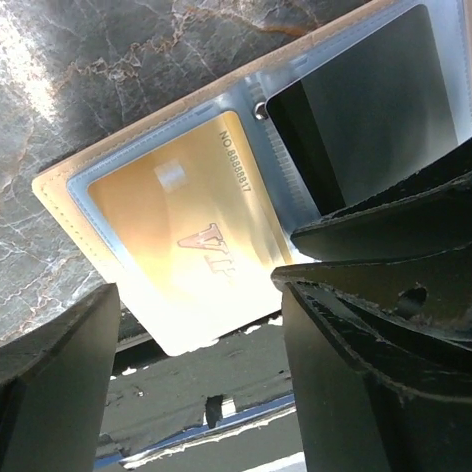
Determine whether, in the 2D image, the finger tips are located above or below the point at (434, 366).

above

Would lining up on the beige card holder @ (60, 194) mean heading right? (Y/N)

N

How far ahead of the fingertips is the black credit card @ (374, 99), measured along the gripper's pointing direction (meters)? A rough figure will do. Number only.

0.04

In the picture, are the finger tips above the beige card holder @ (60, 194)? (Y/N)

N

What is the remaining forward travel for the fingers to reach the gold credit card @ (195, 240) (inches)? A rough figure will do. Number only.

1

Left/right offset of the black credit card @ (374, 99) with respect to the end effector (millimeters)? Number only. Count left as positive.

-57

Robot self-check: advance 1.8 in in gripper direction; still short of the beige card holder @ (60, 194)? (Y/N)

N

